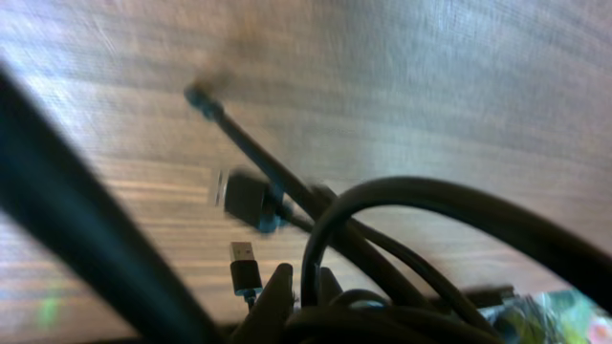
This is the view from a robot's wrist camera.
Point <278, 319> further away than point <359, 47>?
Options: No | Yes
No
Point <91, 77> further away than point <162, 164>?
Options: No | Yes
No
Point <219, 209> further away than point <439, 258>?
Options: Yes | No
No
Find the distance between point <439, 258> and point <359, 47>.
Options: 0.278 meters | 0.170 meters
0.278 meters
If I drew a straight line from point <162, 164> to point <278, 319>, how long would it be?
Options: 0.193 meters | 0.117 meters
0.117 meters
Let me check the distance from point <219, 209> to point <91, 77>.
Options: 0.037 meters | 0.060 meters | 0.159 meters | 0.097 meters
0.097 meters
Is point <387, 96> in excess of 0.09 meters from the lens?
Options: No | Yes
Yes
